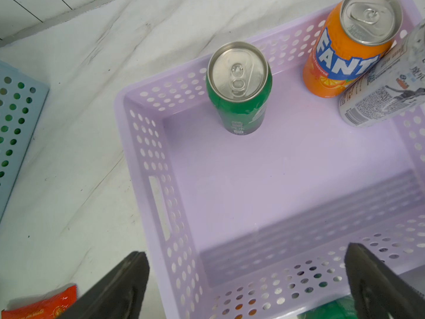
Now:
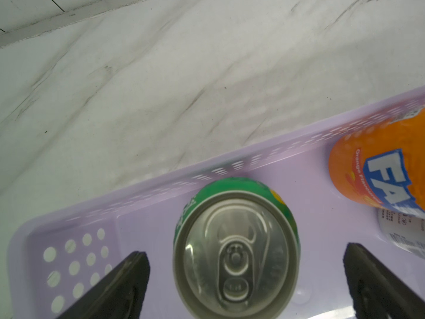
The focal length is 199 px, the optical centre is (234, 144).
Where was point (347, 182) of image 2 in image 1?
[311, 76]
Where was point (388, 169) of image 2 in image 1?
[323, 42]
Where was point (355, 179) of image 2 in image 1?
[313, 66]
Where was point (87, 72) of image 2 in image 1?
[134, 29]
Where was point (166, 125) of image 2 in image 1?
[190, 59]
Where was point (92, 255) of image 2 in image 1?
[150, 130]
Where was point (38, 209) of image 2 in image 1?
[107, 120]
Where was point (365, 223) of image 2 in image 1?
[330, 114]
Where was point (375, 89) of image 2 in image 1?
hidden
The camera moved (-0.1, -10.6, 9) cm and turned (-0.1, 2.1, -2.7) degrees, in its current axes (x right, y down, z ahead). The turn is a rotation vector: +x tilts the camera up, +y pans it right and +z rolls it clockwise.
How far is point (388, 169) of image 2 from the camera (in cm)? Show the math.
Match in image 1: (323, 42)
Lens distortion: small, but non-square pixels can throw off triangulation
Depth by eye ≈ 11.3 cm
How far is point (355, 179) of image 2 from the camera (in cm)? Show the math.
Match in image 1: (313, 66)
Lens distortion: small, but non-square pixels can throw off triangulation
Depth by eye ≈ 14.8 cm
